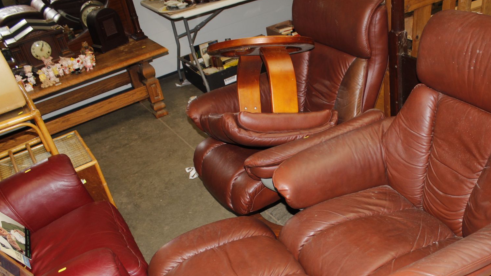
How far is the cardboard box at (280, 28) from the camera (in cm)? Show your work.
Edges: (266, 31), (293, 27)
True span ≈ 24.0 cm
Span in pixels = √((293 − 266)² + (31 − 27)²) = 27 px
Focal length ≈ 450 px
Distance = focal length × true span / span in pixels = 450 × 24.0 / 27 = 400.0 cm
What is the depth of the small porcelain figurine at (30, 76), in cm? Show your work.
Edges: (28, 65), (31, 90)
True span ≈ 17.6 cm
Span in pixels = √((31 − 28)² + (90 − 65)²) = 25 px
Distance = focal length × true span / span in pixels = 450 × 17.6 / 25 = 316.8 cm
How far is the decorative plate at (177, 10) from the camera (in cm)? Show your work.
Edges: (159, 8), (193, 7)
True span ≈ 25.4 cm
Span in pixels = √((193 − 159)² + (8 − 7)²) = 34 px
Distance = focal length × true span / span in pixels = 450 × 25.4 / 34 = 336.2 cm
